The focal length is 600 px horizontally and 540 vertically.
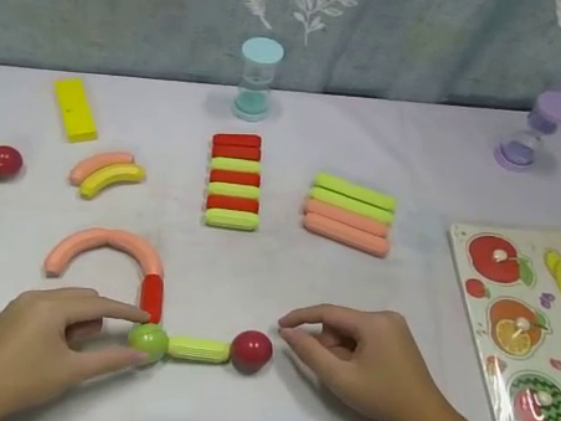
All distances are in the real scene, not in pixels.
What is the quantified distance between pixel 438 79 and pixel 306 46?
6.84 inches

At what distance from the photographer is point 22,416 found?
44.8 cm

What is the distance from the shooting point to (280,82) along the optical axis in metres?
0.71

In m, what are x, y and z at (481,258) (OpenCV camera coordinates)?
(0.195, 0.051, 0.615)

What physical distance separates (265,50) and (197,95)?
4.64 inches

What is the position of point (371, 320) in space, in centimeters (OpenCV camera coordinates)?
(6.9, 9.4, 47.6)

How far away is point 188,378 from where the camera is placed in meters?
0.49

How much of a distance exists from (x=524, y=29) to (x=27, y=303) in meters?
0.62

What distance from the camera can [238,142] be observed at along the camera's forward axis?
643 millimetres

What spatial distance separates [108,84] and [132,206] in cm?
19.0

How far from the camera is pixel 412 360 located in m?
0.48

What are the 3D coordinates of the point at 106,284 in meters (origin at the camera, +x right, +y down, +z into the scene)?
(-0.154, 0.072, 0.520)

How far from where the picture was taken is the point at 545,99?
2.099ft

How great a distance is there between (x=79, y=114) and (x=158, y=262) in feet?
0.72

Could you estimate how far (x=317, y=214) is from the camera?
60.9cm

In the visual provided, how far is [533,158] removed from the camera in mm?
713

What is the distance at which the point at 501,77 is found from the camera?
75.9 centimetres
